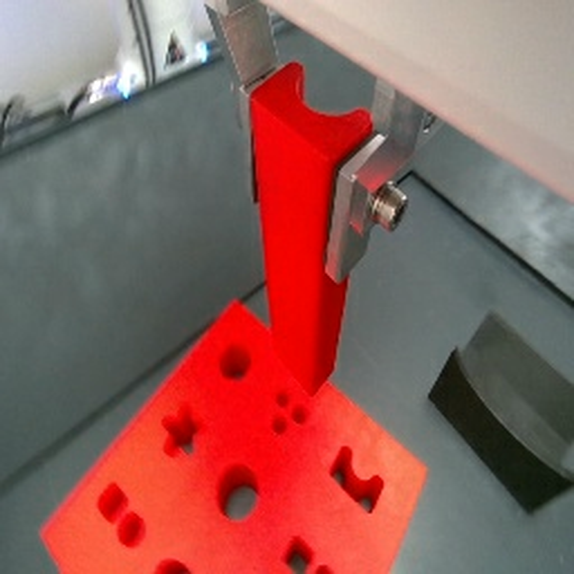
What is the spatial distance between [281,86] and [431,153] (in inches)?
19.77

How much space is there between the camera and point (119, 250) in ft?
1.243

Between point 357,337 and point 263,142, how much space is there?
1.059 feet

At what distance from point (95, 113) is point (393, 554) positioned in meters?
0.421

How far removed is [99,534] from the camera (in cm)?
27.9

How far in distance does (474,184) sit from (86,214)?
1.701 feet

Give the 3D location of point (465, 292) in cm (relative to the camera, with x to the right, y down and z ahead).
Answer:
(24.6, 0.3, 46.3)

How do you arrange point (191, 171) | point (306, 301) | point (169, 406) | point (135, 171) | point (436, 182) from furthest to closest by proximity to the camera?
1. point (436, 182)
2. point (191, 171)
3. point (135, 171)
4. point (169, 406)
5. point (306, 301)

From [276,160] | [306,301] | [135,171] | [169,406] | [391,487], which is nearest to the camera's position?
[276,160]

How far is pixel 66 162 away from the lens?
1.160 ft

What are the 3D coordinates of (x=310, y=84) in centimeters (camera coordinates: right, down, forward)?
(4.1, -21.0, 47.6)

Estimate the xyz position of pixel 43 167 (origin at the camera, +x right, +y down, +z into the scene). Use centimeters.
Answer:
(-23.5, -9.1, 34.5)

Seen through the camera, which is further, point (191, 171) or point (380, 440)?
point (191, 171)

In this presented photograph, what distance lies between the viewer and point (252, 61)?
128 millimetres

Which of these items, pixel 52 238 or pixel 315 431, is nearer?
pixel 315 431

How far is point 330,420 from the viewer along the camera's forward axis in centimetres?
32.6

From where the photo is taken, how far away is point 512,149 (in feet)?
0.215

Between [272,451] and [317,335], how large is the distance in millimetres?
159

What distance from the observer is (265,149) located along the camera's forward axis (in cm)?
13.6

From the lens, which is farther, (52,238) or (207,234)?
(207,234)

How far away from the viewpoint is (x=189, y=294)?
41.7 centimetres

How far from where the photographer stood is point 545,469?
0.298 m
